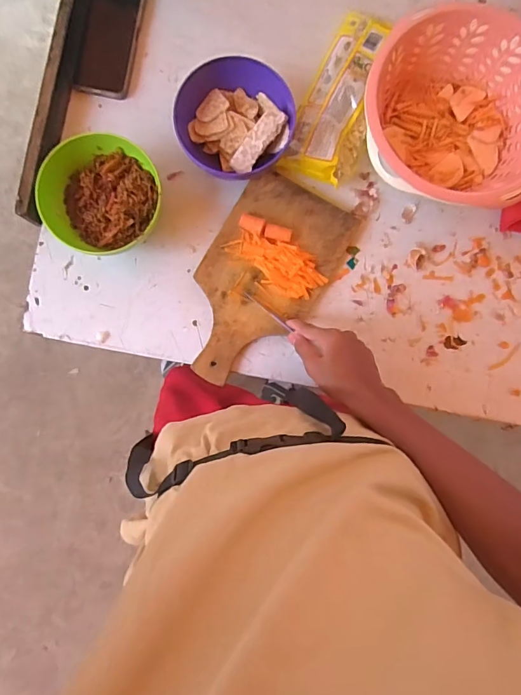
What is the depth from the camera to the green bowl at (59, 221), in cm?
59.4
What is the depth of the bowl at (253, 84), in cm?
59.7
